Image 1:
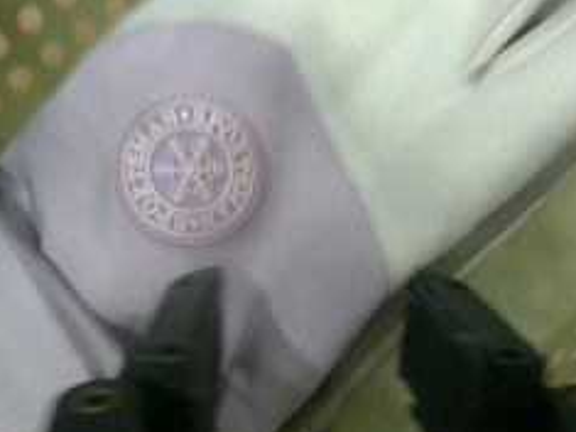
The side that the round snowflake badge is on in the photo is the left.
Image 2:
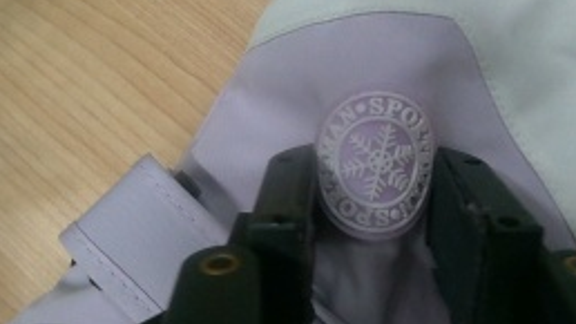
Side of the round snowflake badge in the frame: right.
